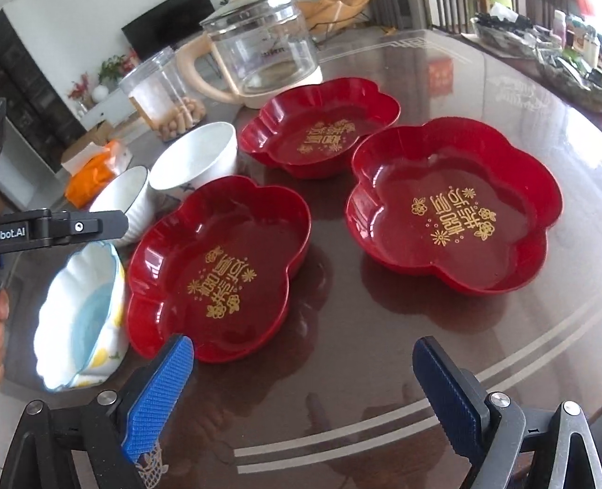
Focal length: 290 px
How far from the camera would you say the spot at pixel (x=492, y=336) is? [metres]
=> 0.159 m
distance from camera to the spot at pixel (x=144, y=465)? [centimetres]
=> 16.8 cm
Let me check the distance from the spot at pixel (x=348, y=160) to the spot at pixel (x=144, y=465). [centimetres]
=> 33.4 cm
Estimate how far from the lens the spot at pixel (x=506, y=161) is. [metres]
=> 0.203 m
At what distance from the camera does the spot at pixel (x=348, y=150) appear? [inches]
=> 9.7 in
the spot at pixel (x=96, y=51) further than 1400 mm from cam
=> yes
